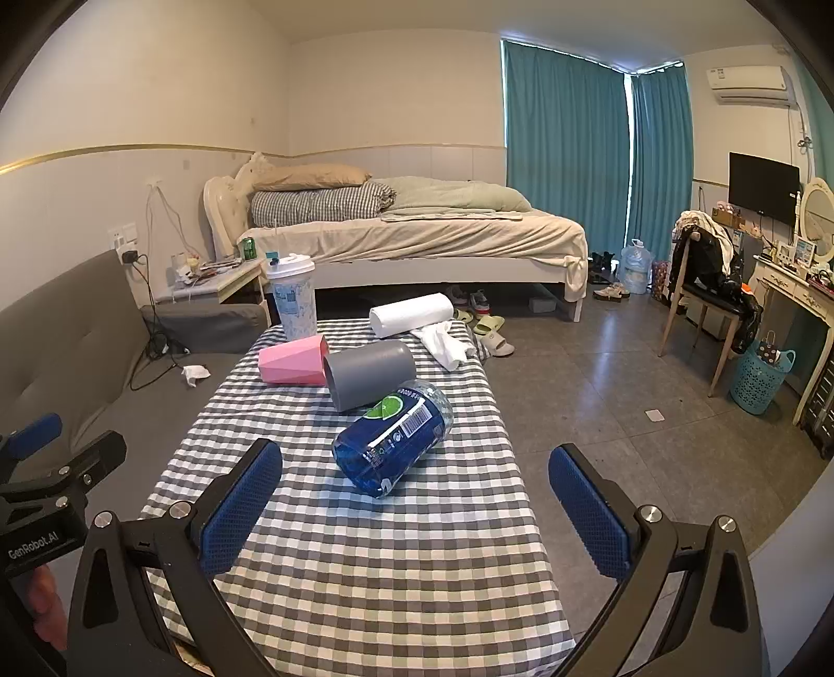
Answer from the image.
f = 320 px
Tell me how wide the blue bottle at (393,437) is. Tell me briefly.
Close to 6cm.

Find the distance between the blue bottle at (393,437) and the camera. Tell me briefly.
Close to 26cm.

